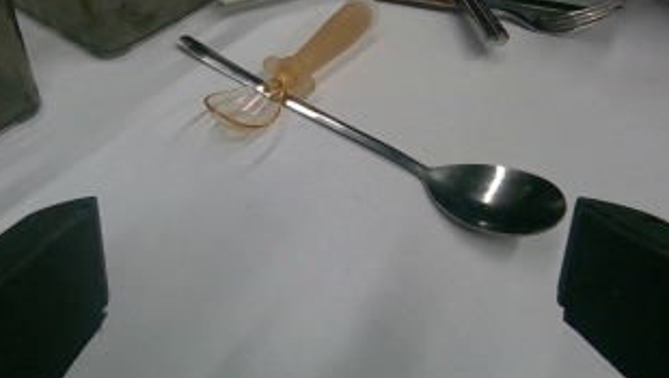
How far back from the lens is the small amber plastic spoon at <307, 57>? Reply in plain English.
Close to 0.229 m.
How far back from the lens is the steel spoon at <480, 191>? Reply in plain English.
Close to 0.189 m.
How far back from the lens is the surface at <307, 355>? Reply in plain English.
Close to 0.143 m.
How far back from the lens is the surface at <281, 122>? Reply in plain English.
Close to 0.206 m.
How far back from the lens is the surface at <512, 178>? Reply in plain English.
Close to 0.190 m.
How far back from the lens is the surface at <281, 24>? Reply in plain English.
Close to 0.255 m.
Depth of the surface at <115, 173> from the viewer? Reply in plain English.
Roughly 0.170 m.
